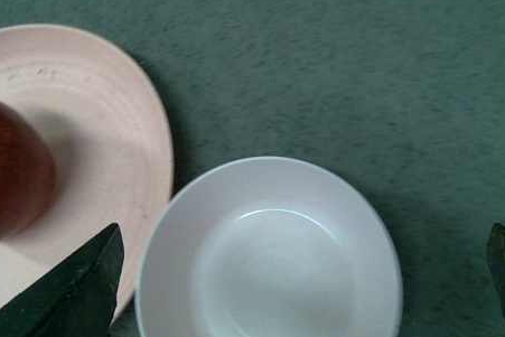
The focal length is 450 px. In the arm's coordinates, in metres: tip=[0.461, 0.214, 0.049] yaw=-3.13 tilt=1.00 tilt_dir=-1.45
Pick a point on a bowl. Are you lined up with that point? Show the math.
Bowl: at (270, 291)
Where the gripper would land if lowered straight down: (320, 305)
Error right in the picture ≈ -0.027 m
Error up in the picture ≈ 0.007 m
Picture right, in the arm's axes = (cos(yaw), sin(yaw)) = (cos(-3.13), sin(-3.13)) = (-1.000, -0.012)
Picture up, in the arm's axes = (-sin(yaw), cos(yaw)) = (0.012, -1.000)
Move = error right × picture right + error up × picture up = -0.027 × (-1.000, -0.012) + 0.007 × (0.012, -1.000) = (0.027, -0.007) m
Target = tip + move = (0.461, 0.214) + (0.027, -0.007) = (0.488, 0.207) m
Length of the move = √(0.027² + (-0.007)²) = 0.028 m
Lined up (within 0.02 m)? 0.028 ≥ 0.02, so no
